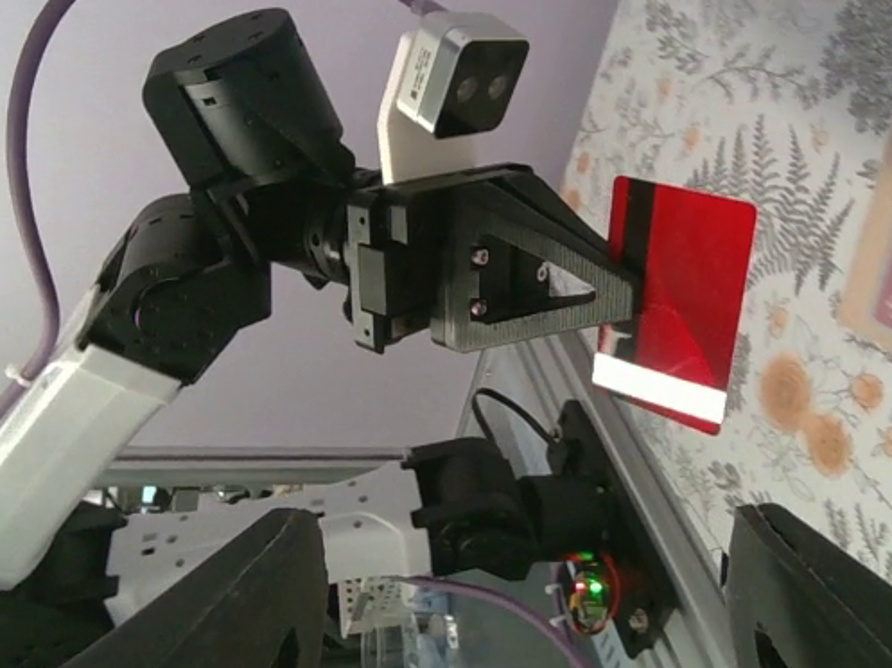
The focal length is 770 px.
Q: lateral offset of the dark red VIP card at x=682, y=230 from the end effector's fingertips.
Right: 4.8 cm.
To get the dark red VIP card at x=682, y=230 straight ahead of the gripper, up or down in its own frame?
Down.
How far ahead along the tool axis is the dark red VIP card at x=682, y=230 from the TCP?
17.2 cm.
